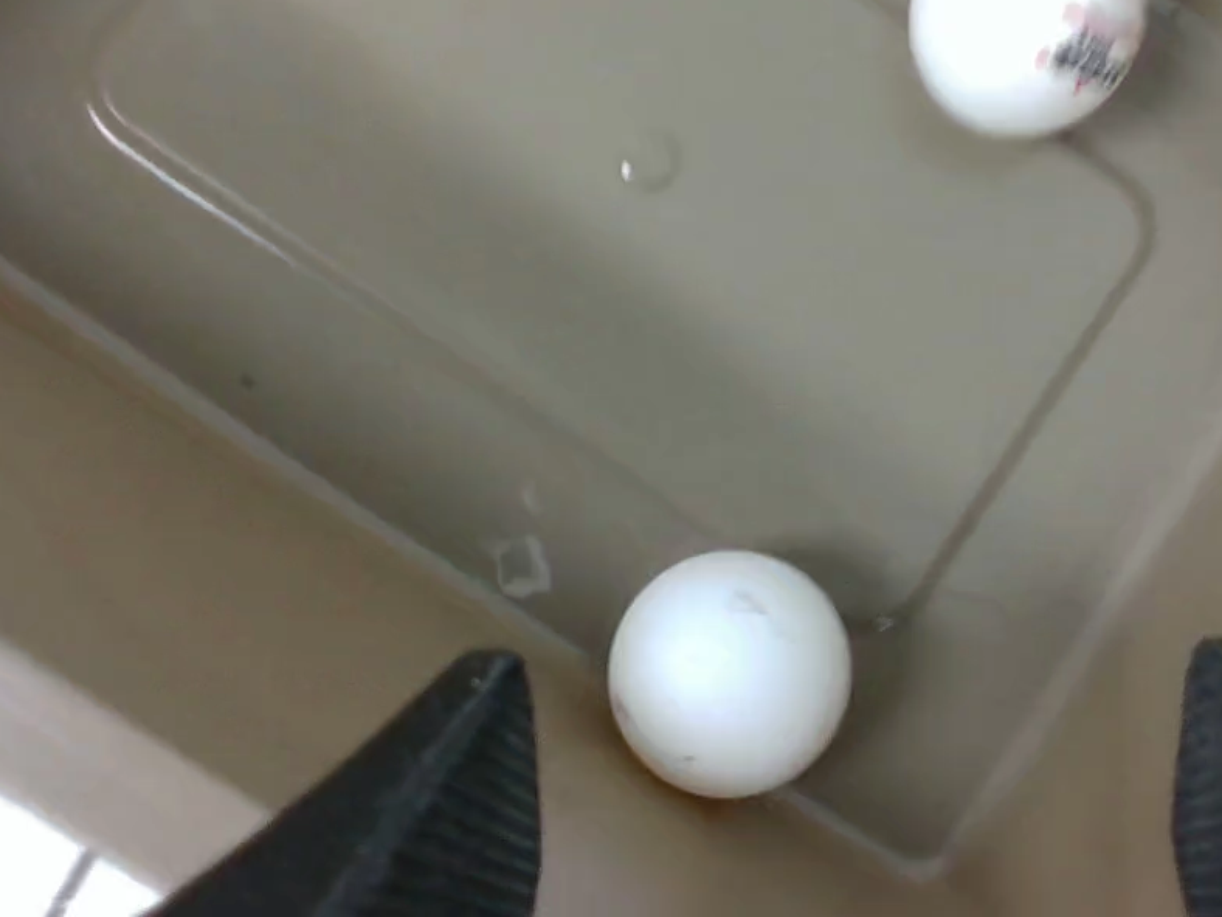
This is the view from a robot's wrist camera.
Input: Check whether the plain white table tennis ball at <729, 675> measures more than 1in from side to side.
Output: yes
Input: Let me check the distance from the plain white table tennis ball at <729, 675> to the logo-printed white ball at <1025, 10>. [inches] Reply in plain English.
Output: Roughly 4.6in.
Input: Estimate how far from the lens the logo-printed white ball at <1025, 10> is. [inches] Reply in plain English.
Output: I'd say 9.1in.
Input: How far from the camera would you say the plain white table tennis ball at <729, 675> is? [inches] Reply in plain English.
Output: That's 8.6in.
